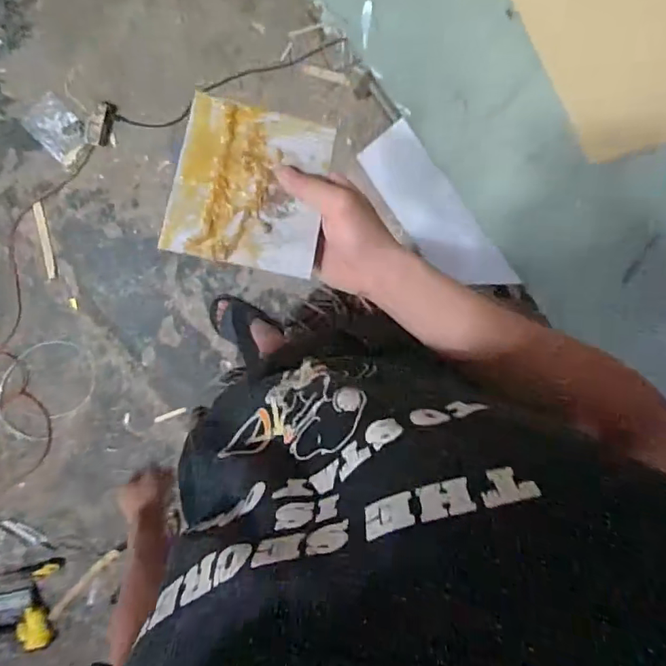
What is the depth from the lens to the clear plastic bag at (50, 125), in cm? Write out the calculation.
Edges: (26, 110), (77, 159)
Real span across the view ≈ 19.0 cm
Apparent span = √((77 - 26)² + (159 - 110)²) = 71 px
Focal length ≈ 510 px
Depth = focal length · real span / apparent span = 510 · 19.0 / 71 = 136.5 cm
